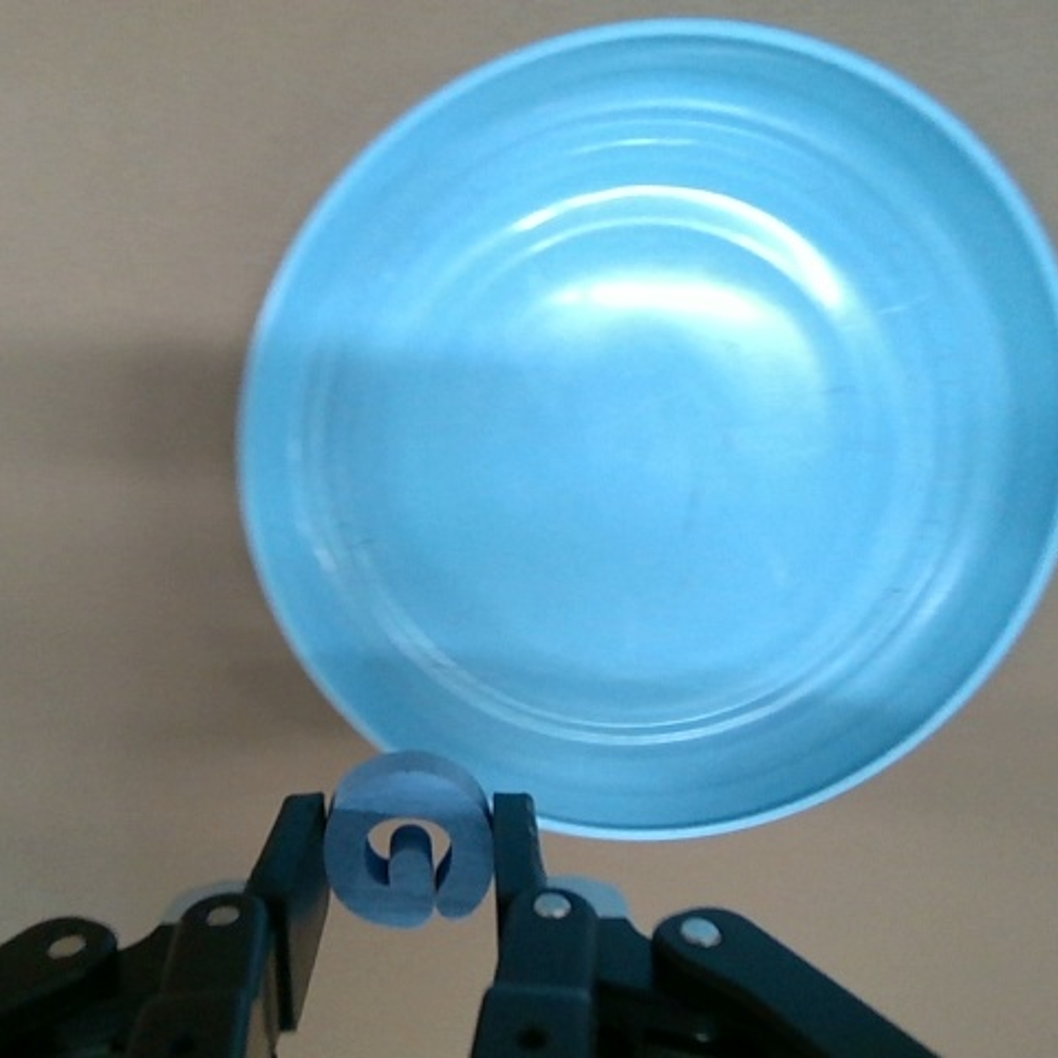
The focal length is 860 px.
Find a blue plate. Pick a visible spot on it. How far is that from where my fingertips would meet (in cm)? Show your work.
Where the fingertips would meet: at (407, 843), depth ≈ 16.4 cm
Blue plate: at (662, 439), depth ≈ 21.9 cm
Forward = object depth - fingertip depth = 21.9 - 16.4 = 5.5 cm
Right of the fingertips ≈ 6.2 cm
Down from the fingertips ≈ -8.4 cm
Straight-line distance = sqrt(forward^2 + right^2 + down^2) = sqrt(5.5^2 + 6.2^2 + (-8.4)^2) = 11.8 cm
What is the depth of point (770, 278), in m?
0.21
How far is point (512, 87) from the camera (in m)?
0.18
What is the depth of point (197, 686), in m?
0.25
